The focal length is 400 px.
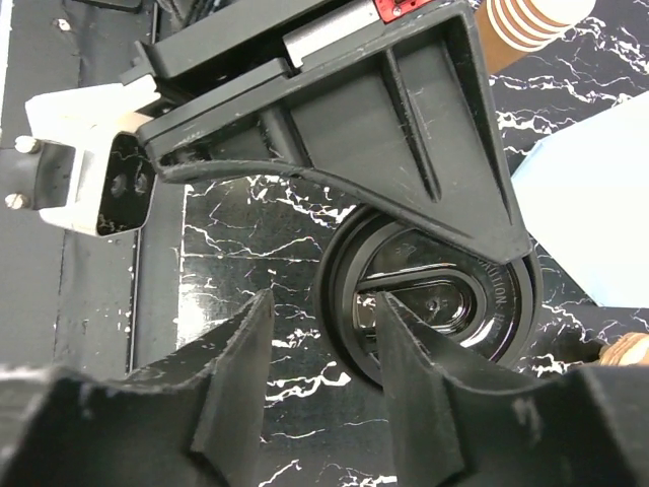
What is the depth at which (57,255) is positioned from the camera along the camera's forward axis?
361 mm

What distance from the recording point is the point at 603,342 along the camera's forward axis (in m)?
0.524

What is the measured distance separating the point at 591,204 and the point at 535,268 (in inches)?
12.84

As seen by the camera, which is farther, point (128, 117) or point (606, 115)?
point (606, 115)

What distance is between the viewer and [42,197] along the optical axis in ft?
0.443

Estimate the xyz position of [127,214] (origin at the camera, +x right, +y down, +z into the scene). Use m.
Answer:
(-0.083, -0.014, 0.162)

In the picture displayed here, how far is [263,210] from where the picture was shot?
1.379 feet

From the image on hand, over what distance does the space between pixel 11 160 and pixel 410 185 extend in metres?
0.134

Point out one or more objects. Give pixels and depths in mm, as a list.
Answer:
- black lid (431, 304): 149 mm
- marbled table (242, 244): 411 mm

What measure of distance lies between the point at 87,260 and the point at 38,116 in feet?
0.904

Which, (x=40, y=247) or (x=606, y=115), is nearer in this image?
(x=40, y=247)

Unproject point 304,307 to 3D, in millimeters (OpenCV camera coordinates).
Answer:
(-25, 64, 421)

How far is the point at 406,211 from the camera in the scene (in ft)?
0.423

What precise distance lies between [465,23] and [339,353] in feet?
0.376

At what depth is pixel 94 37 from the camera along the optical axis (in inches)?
15.32

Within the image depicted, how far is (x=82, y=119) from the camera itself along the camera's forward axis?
13.2 centimetres

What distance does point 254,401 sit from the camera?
0.337ft
